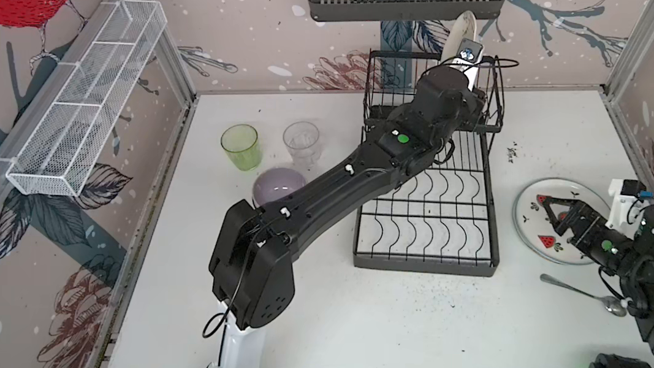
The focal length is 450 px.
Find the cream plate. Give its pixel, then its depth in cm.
(464, 23), 87.0 cm
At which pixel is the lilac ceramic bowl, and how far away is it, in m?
(267, 189), 0.941 m
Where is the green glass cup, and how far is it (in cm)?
(240, 141), 102.7 cm
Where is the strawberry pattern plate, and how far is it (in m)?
(532, 220), 0.963 m
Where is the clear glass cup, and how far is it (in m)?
(302, 138), 1.089 m
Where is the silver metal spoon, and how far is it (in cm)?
(616, 306), 86.4 cm
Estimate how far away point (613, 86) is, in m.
1.24
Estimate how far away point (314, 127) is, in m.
1.04
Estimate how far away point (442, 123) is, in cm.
62.2
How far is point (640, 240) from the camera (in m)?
0.63
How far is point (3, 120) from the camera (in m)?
0.69
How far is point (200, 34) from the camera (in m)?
1.13
